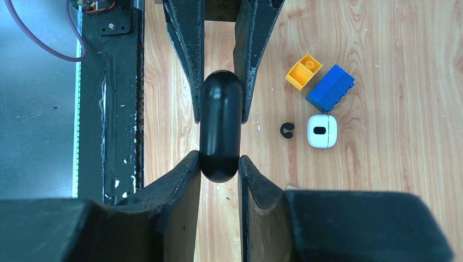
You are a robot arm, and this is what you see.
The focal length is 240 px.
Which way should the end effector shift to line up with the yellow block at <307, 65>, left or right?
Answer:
right
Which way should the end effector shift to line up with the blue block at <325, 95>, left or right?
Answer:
right
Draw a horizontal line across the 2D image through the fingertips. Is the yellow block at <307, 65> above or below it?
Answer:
above
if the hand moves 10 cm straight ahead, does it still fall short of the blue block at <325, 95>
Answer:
yes
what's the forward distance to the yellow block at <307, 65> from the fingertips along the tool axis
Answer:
222 mm
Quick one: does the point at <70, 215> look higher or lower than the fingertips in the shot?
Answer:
lower
